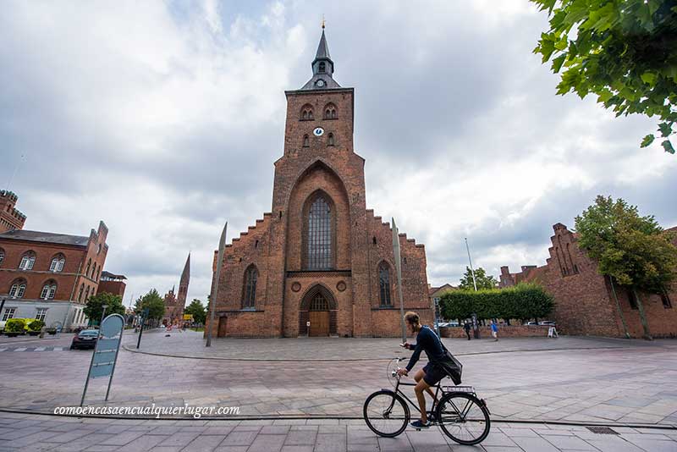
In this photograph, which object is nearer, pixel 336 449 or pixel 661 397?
pixel 336 449

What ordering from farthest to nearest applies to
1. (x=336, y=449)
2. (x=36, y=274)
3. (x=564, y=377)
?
1. (x=36, y=274)
2. (x=564, y=377)
3. (x=336, y=449)

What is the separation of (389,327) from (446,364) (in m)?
20.3

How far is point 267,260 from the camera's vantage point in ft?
81.7

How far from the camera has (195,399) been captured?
18.7 ft

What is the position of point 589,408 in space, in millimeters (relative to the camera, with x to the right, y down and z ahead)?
(4646, 3377, 5145)

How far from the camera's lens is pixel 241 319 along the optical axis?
23.4 meters

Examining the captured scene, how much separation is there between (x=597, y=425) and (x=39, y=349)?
24.6 metres

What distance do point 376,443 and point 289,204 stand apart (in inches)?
970

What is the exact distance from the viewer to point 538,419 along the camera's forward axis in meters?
4.52

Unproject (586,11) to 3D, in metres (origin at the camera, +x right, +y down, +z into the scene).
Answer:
(2.46, -2.12, 2.75)

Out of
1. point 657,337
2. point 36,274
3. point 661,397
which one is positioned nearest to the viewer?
point 661,397

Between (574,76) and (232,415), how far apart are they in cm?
708

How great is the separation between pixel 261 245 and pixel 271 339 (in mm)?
8323

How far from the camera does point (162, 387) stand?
6.86m

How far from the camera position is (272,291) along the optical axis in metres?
23.4

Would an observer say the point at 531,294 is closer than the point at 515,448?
No

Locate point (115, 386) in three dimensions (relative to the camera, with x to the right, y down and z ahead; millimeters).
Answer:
(-5612, 4036, 6992)

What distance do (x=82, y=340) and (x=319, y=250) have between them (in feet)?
57.4

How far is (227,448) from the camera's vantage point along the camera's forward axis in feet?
11.7

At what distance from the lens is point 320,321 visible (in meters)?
24.1

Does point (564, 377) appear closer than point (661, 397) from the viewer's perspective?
No

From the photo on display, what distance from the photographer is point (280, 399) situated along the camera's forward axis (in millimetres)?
5766
